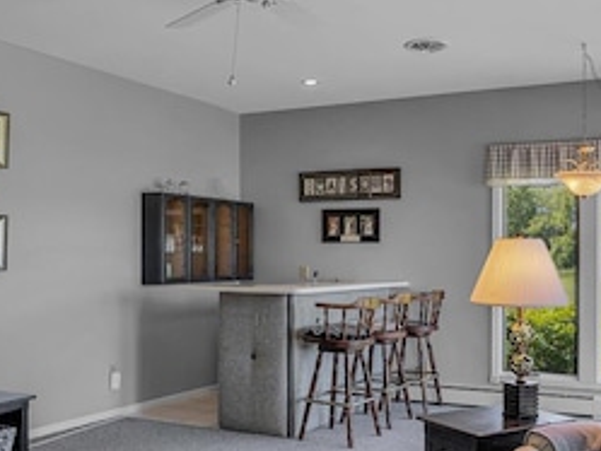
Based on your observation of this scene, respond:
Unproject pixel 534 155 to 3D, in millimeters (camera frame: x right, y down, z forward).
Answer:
(1856, -549, 6342)

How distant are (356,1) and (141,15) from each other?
4.07 ft

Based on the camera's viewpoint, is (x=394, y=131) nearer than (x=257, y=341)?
No

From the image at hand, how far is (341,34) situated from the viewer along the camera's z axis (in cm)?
513

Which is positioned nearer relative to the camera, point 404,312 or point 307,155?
point 404,312

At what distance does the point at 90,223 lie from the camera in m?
6.04

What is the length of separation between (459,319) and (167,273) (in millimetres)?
2414

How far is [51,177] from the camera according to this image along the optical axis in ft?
18.8

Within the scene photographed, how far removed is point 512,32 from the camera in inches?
195

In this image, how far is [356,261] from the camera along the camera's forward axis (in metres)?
7.24

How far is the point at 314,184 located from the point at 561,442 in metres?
4.59

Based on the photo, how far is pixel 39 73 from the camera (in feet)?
18.6

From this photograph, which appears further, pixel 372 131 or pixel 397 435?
pixel 372 131

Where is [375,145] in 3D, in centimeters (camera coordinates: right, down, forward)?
(67, -69, 717)

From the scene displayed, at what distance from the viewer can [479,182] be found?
263 inches

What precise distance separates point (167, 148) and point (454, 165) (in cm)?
239

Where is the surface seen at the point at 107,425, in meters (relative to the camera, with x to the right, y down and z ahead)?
(-1.38, 1.45, 5.93)

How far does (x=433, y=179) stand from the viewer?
6.87 meters

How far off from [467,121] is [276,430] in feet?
9.84

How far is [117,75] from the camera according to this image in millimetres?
6302

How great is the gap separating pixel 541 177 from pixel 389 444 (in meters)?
2.47
